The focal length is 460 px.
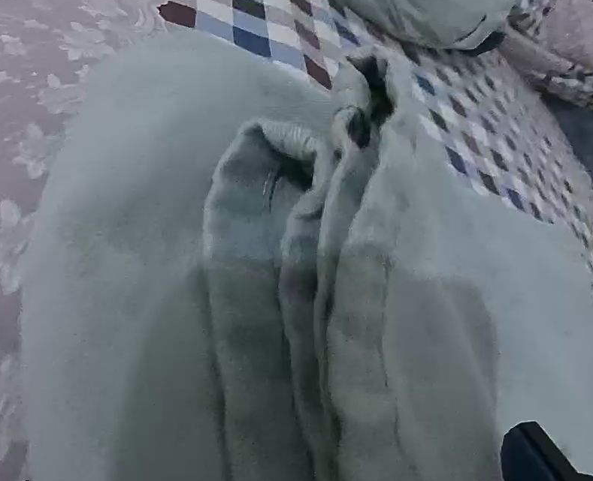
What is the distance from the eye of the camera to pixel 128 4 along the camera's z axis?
216 millimetres

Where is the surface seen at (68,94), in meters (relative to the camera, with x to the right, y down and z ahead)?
(-0.087, -0.058, 0.157)

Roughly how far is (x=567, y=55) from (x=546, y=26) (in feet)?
0.341

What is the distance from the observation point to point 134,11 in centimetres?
21.5

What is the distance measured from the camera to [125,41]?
7.81 inches

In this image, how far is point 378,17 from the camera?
400 mm

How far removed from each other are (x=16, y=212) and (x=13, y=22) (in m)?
0.115

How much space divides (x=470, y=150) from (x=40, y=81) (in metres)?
0.358

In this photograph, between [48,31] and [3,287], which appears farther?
[48,31]

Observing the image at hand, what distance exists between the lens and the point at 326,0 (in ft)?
1.226

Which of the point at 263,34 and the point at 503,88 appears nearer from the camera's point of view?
the point at 263,34

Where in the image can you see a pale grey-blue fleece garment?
(318,375)

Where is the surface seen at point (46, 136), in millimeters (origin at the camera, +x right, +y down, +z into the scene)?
(-83, -37, 136)

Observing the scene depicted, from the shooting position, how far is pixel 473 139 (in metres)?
0.424

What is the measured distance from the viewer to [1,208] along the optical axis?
108 mm

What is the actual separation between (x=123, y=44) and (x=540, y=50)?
91.1 cm

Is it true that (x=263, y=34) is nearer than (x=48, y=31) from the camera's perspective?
No

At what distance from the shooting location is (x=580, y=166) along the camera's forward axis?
94.7 centimetres
